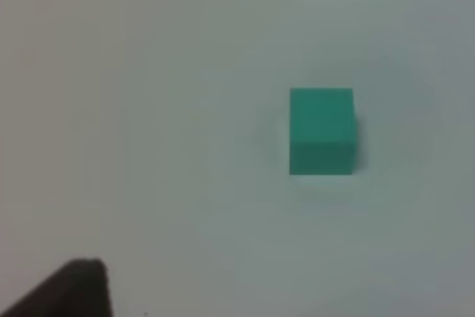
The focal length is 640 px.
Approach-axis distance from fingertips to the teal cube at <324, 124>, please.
~25.7 centimetres.

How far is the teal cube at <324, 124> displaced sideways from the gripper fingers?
1.8 centimetres to the right.

